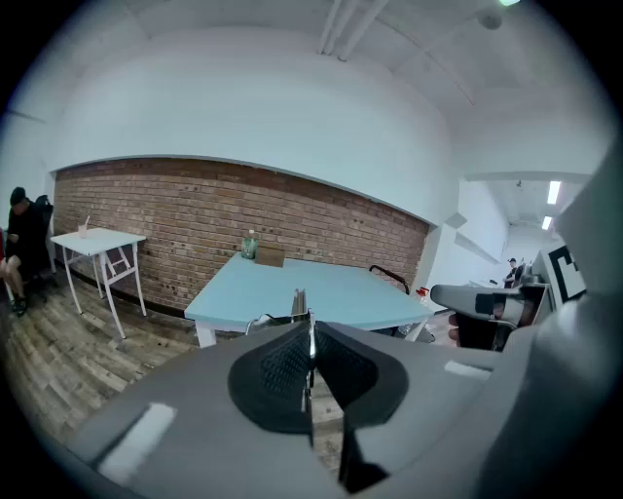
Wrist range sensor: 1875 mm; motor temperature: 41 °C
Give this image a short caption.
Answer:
Gripper facing a table by a brick wall
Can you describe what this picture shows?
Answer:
A fisheye view over a gripper shows a pale blue table with a bottle and a brown box on it, in front of a brick wall, with a small white table and a person in dark clothes off to the left.
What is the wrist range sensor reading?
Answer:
1875 mm
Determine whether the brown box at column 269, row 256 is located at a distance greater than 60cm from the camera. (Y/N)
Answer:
Y
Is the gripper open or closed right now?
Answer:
Slightly open
